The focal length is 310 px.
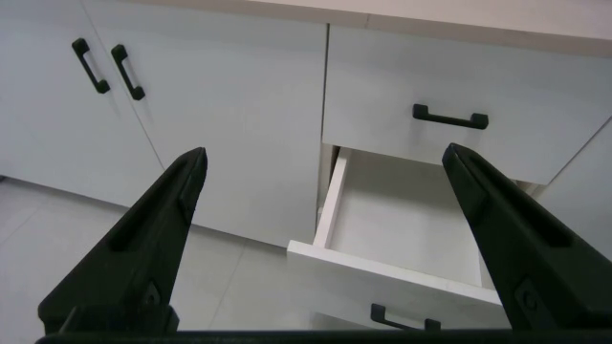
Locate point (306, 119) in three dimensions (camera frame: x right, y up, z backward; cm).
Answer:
(0.5, 9.6, -53.7)

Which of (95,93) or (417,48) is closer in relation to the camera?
(417,48)

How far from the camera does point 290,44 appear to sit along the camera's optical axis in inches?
17.52

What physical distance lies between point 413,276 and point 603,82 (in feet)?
1.10

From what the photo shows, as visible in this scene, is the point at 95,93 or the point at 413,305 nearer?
the point at 413,305

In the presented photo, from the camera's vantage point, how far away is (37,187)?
113.9cm

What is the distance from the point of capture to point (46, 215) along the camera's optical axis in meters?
1.07

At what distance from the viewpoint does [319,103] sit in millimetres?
506

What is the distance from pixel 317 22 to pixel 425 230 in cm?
46.8

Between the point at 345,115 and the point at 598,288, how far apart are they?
1.503 feet

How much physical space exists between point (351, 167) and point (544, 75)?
426 mm

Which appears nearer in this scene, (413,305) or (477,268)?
(413,305)

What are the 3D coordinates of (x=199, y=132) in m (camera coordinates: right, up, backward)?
(-0.210, 0.088, -0.630)

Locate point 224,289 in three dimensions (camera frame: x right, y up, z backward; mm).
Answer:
(-234, -334, -918)

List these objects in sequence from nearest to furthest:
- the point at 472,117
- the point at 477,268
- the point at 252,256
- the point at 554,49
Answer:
the point at 554,49, the point at 472,117, the point at 477,268, the point at 252,256

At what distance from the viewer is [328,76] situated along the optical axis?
0.47 metres

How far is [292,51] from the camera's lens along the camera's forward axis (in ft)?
1.48

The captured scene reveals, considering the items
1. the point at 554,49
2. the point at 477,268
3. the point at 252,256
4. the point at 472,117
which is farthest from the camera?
the point at 252,256

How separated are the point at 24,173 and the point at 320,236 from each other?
105.6cm

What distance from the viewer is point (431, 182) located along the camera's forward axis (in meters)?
0.73

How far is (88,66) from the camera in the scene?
564 millimetres

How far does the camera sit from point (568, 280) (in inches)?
2.80

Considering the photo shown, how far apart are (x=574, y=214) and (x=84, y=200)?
1374 mm
